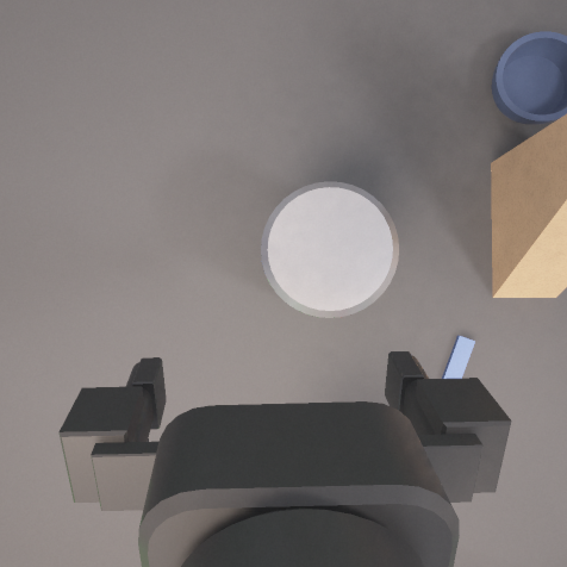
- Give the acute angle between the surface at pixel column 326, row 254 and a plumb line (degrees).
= 90
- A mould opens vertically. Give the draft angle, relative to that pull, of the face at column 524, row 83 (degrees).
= 90
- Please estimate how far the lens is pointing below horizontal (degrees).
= 88
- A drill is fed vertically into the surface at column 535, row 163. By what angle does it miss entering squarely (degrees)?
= 90
